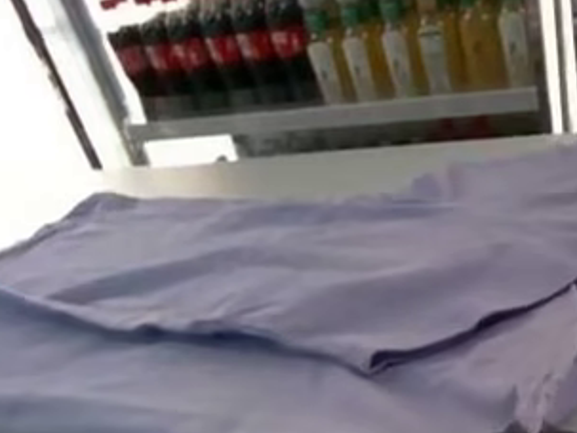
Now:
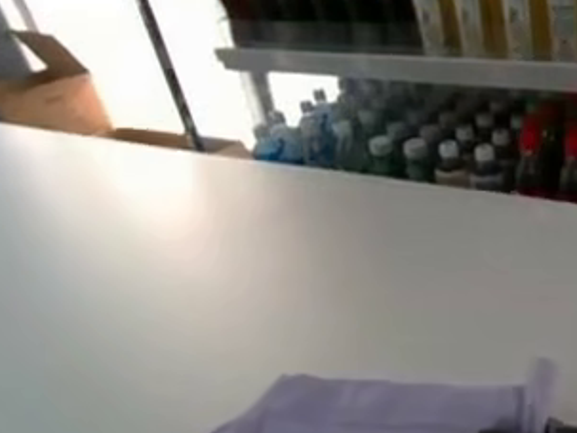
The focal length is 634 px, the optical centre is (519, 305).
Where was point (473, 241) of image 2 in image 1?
[430, 161]
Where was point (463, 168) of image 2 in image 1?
hidden
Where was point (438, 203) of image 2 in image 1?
[399, 152]
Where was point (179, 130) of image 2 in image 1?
hidden
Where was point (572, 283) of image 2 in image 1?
[495, 165]
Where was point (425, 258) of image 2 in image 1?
[405, 172]
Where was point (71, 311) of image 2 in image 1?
[185, 231]
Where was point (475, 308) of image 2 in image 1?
[445, 182]
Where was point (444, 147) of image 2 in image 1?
hidden
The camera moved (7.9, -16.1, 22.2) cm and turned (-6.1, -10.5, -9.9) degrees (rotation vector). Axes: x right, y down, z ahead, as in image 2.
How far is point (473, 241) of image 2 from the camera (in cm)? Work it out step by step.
Match in image 1: (430, 161)
Lens distortion: small
Corrected for the turn = (430, 161) rotated by (6.1, 10.5, 9.9) degrees = (578, 86)
Disparity in y = 86 − 241 = -155 px
Pixels from centre = 86 − 305 = -219 px
Depth = (focal length × move down − pixels from centre × move ahead) / disparity = (634 × (-16.1) − (-219) × 22.2) / (-155) = (-10207.4 − (-4861.8)) / (-155) = -5345.6 / (-155) = 34.5 cm
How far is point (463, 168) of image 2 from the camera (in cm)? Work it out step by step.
Match in image 1: hidden, so can't triangulate
Depth ≈ 104.9 cm
